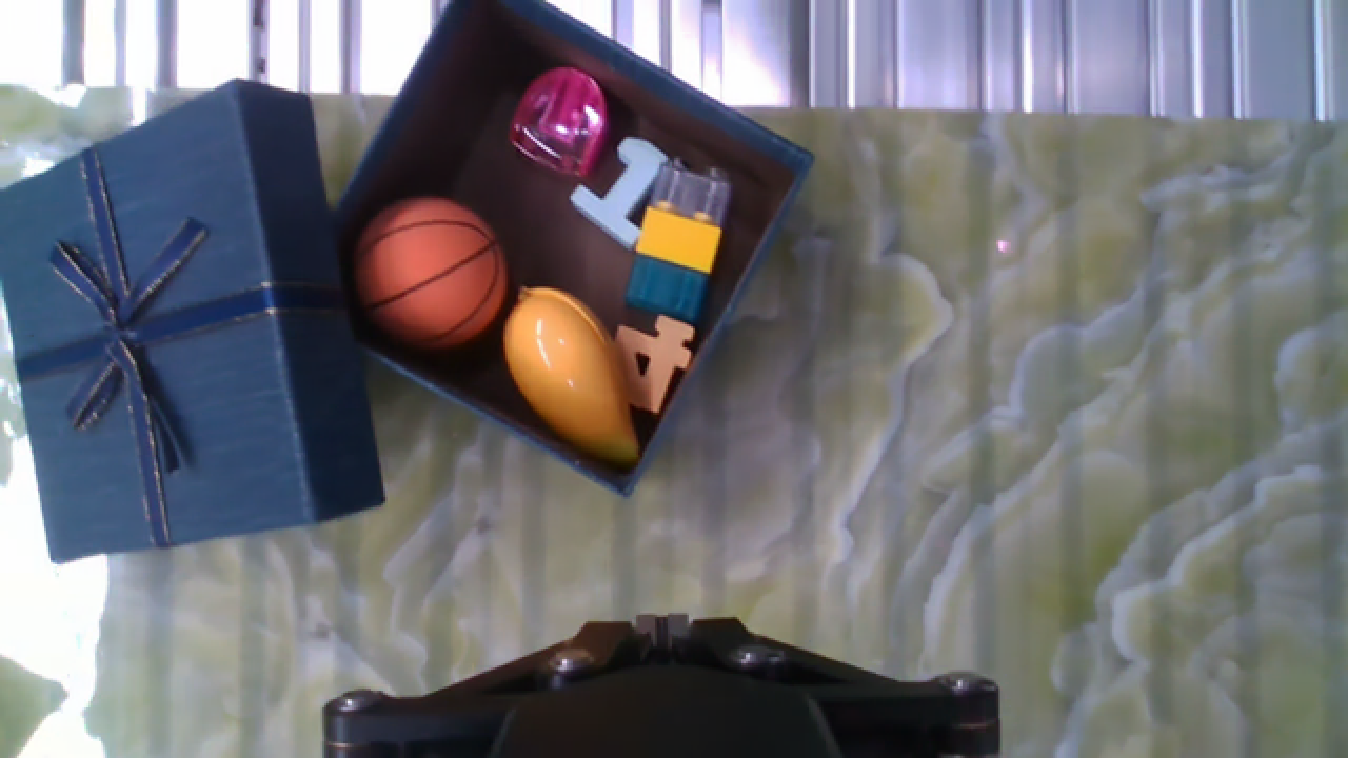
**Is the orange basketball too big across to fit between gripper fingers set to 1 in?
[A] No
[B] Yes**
B

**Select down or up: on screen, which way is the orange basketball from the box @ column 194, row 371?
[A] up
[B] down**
A

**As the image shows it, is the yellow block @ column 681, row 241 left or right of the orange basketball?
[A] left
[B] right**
B

